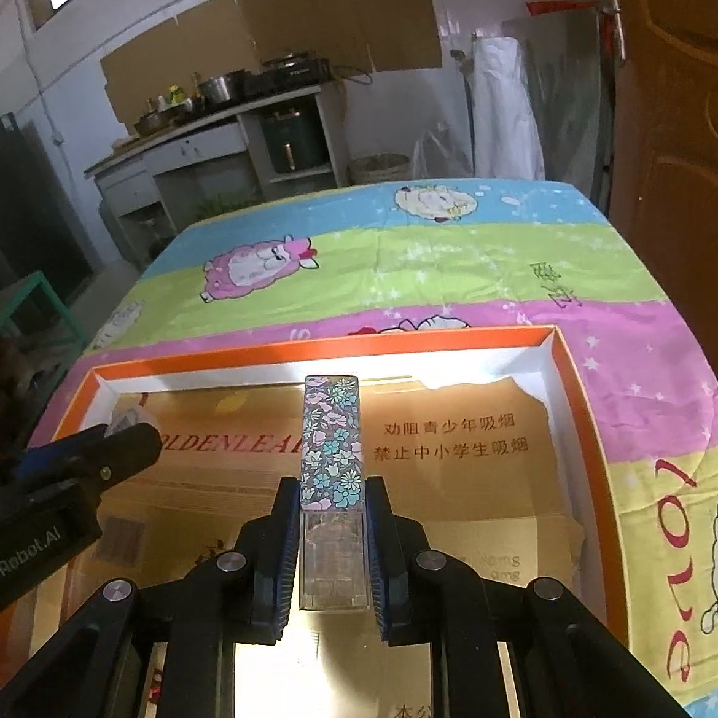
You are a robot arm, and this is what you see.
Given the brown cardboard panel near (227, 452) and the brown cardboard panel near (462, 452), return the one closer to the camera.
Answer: The brown cardboard panel near (462, 452) is closer.
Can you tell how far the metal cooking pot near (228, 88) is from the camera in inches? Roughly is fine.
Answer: Estimated at 46 inches.
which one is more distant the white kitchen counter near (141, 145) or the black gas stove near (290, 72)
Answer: I think the white kitchen counter.
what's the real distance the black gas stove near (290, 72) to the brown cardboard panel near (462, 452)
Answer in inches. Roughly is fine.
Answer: Approximately 58 inches.
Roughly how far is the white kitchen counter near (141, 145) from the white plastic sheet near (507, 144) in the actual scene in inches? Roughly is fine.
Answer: It comes to 57 inches.
